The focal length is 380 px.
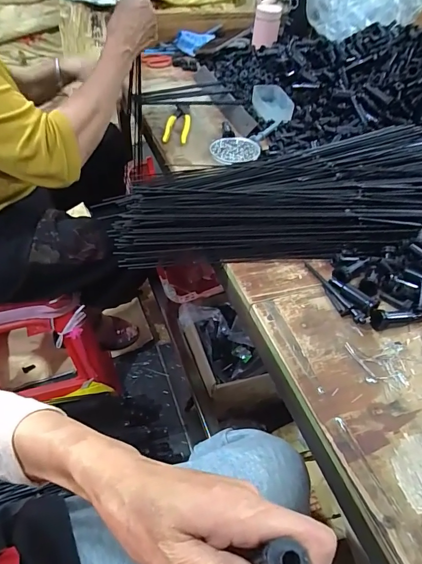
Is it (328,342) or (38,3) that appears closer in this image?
(328,342)

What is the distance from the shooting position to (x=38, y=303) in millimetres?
814

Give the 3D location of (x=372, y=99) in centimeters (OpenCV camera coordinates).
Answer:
(31.0, -34.7, 78.2)

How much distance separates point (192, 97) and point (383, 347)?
24.93 inches

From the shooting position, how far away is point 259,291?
0.492 m

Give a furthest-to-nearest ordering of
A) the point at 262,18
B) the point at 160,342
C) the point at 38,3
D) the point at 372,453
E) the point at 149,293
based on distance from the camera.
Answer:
the point at 38,3 > the point at 149,293 > the point at 160,342 > the point at 262,18 > the point at 372,453

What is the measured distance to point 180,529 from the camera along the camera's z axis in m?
0.180

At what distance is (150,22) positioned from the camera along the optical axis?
2.159 feet

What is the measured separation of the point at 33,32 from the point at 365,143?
192.3 cm

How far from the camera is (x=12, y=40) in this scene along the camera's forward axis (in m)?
1.921

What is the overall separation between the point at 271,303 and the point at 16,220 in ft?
1.696

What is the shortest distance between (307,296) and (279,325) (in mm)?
63

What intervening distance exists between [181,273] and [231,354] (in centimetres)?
39.0

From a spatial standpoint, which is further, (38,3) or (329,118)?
(38,3)

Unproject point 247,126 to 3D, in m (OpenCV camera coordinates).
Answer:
(0.068, -0.295, 0.769)

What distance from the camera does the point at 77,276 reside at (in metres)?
0.796

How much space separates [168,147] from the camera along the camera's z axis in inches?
28.72

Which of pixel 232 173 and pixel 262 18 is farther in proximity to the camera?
pixel 262 18

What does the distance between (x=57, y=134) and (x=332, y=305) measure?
457mm

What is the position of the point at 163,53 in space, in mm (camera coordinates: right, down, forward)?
(-125, -579, 1027)

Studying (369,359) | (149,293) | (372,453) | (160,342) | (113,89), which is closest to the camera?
(372,453)

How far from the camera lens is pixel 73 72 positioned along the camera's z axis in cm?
80.7

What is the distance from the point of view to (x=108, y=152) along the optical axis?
3.115 ft
